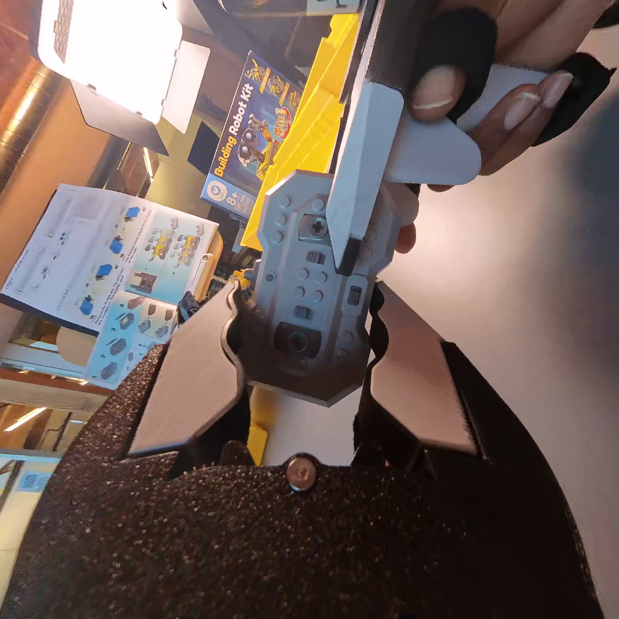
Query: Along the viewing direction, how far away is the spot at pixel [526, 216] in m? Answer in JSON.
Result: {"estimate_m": 0.162}
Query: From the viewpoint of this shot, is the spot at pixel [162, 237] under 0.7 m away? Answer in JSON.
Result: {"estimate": true}
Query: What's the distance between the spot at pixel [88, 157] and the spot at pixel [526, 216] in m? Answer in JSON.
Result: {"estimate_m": 4.534}
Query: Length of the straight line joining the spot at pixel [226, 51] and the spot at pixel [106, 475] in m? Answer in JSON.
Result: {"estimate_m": 0.807}
